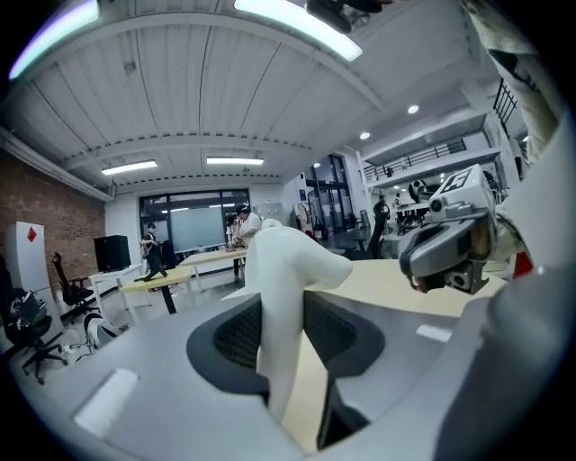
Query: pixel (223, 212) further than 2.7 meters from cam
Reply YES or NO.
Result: YES
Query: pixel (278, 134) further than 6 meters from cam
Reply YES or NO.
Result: NO
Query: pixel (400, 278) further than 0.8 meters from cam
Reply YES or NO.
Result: NO
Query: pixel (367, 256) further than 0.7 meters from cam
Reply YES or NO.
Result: YES
